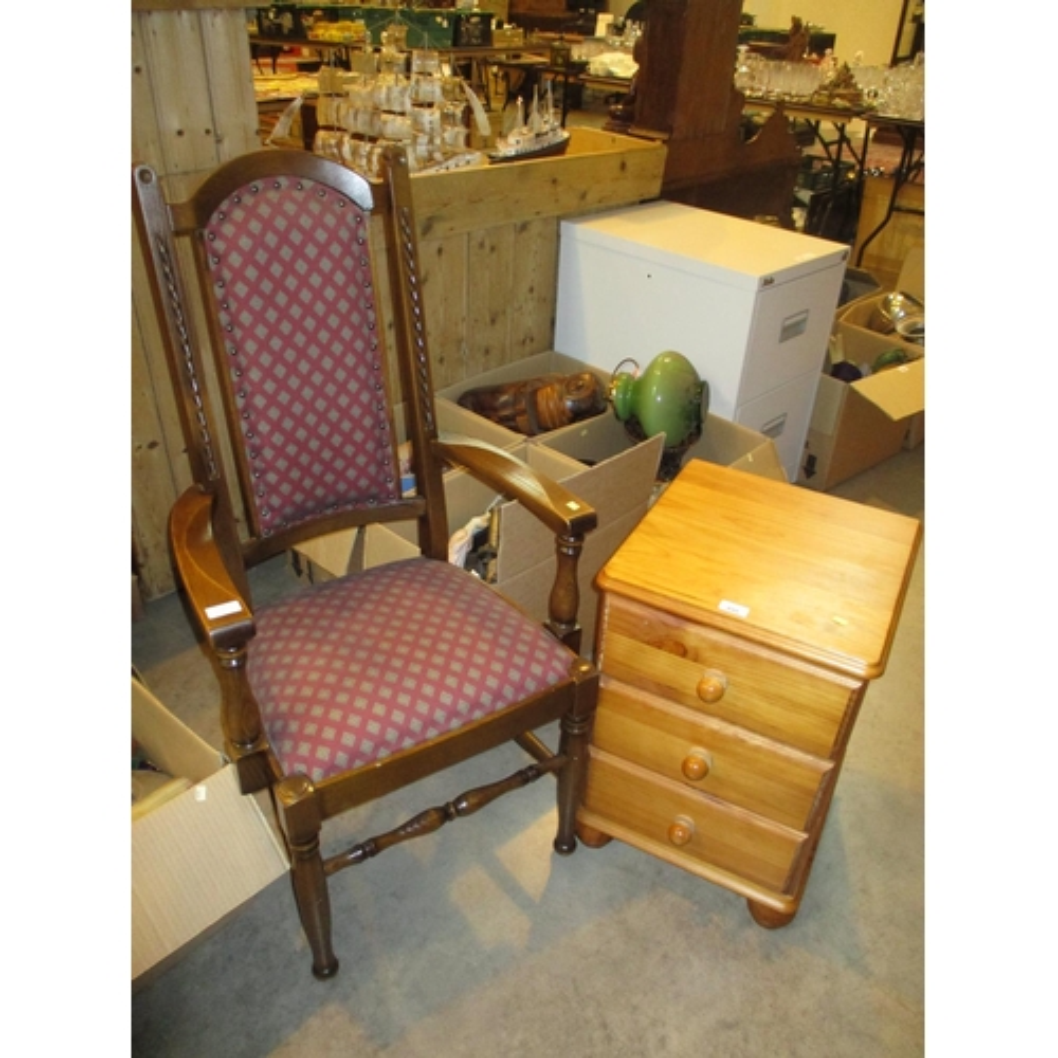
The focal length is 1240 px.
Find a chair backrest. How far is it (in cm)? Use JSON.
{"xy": [295, 345], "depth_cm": 177.3}
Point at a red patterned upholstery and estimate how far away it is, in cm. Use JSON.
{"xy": [303, 348], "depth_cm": 178.0}
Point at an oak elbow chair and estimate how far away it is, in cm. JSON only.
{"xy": [331, 472], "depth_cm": 187.1}
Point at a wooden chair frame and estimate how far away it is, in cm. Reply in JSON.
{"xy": [235, 536], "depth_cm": 180.6}
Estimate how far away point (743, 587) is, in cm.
173.3
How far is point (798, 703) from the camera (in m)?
1.69
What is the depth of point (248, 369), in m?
1.75
